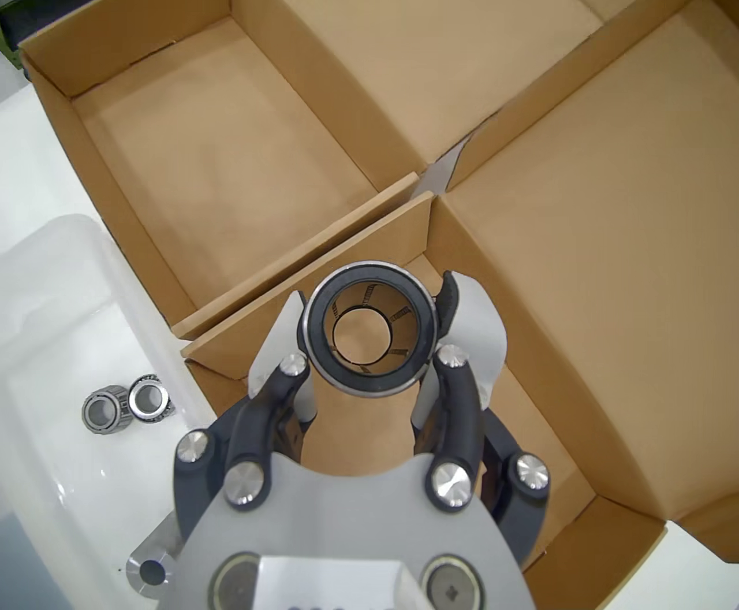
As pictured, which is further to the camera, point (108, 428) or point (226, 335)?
point (108, 428)

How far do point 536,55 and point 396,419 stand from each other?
32.1cm

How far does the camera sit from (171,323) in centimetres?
17.6

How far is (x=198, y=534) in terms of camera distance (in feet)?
0.17

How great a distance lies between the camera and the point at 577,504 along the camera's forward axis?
0.753ft

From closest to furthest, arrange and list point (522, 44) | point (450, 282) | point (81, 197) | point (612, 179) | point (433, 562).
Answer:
1. point (433, 562)
2. point (450, 282)
3. point (612, 179)
4. point (522, 44)
5. point (81, 197)

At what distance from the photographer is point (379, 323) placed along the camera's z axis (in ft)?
0.81

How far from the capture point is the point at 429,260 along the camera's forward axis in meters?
0.26

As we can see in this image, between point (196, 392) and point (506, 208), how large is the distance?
0.733 ft

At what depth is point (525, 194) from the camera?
17.9 cm

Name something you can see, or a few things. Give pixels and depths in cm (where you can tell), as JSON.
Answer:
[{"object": "large bearing", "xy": [317, 328], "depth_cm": 9.9}, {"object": "big bearing", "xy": [405, 324]}, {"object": "clear tray", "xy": [52, 324]}]

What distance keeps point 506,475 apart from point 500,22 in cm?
31.1

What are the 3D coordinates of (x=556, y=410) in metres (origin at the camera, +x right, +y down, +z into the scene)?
(0.165, 0.098, 0.217)

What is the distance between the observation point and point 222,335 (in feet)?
0.58

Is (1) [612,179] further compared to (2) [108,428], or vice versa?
(2) [108,428]

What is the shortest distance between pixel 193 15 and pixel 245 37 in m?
0.06

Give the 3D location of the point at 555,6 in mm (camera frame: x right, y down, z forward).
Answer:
(166, -238, 201)

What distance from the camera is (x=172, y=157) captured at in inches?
10.20
